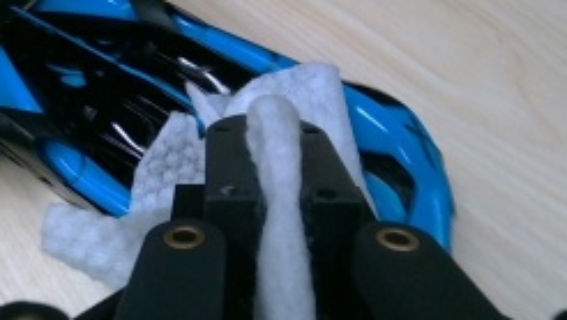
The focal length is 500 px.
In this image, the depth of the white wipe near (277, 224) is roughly eight centimetres.
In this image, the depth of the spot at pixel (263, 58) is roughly thirteen centimetres.
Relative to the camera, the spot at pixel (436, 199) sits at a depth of twelve centimetres.
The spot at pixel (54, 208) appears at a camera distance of ten centimetres.
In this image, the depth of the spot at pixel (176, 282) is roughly six centimetres.
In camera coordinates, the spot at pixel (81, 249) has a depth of nine centimetres.
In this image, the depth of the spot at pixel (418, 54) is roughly seventeen centimetres.
